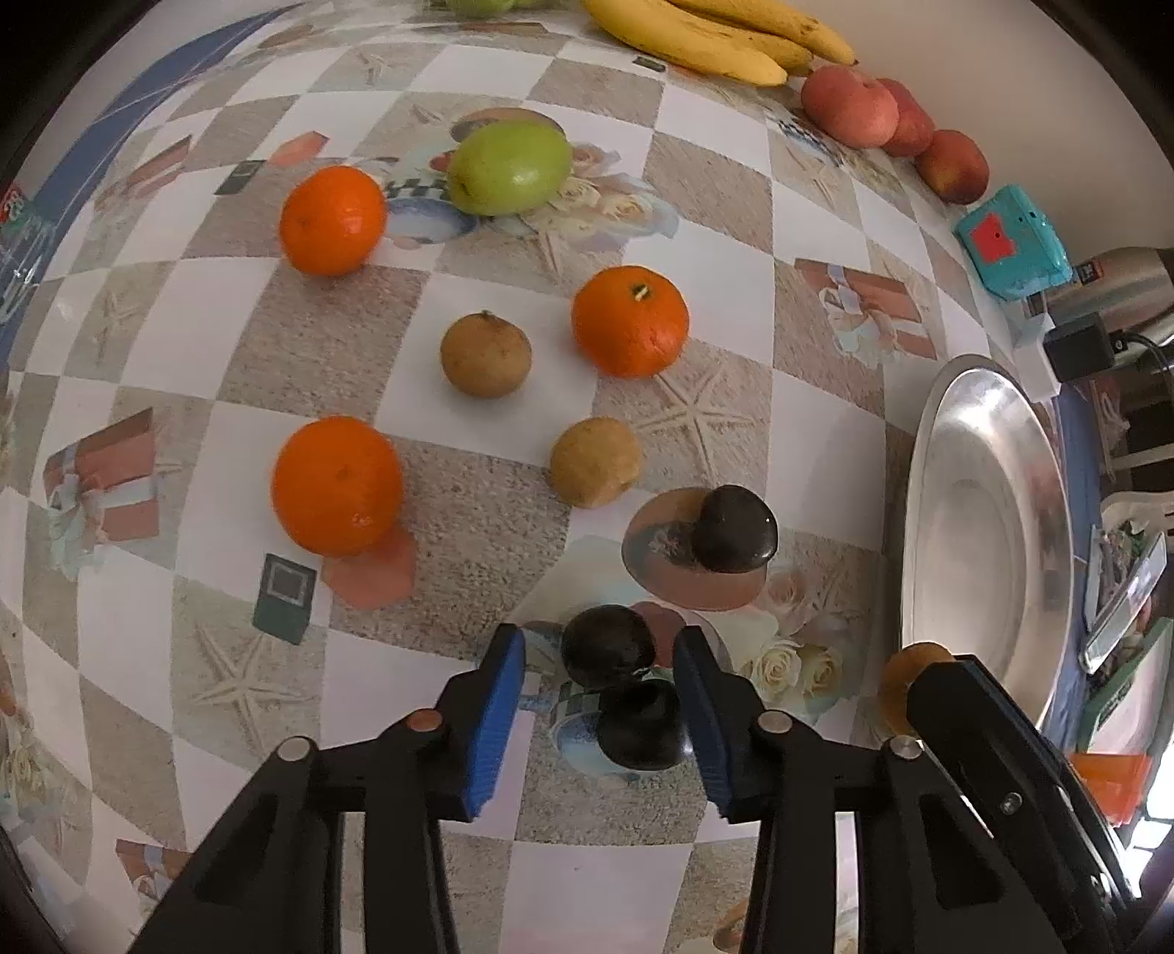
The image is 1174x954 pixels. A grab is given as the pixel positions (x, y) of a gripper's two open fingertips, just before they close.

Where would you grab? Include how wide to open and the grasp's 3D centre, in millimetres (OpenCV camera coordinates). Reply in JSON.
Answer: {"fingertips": [[471, 455], [501, 298]], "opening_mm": 55, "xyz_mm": [-33, -45, 131]}

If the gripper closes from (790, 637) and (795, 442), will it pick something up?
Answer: No

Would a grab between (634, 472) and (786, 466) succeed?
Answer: No

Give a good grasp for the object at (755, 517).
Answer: [[712, 457], [734, 603]]

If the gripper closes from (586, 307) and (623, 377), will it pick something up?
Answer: No

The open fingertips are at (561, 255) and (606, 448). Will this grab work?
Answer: No

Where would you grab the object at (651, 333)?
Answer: [[544, 294], [697, 379]]

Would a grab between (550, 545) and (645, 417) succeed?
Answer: Yes

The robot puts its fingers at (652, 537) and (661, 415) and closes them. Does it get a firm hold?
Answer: No

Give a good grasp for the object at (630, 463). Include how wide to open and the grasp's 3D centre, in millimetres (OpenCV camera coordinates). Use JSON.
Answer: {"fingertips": [[536, 413], [641, 522]], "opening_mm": 46, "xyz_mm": [-1, -15, 135]}

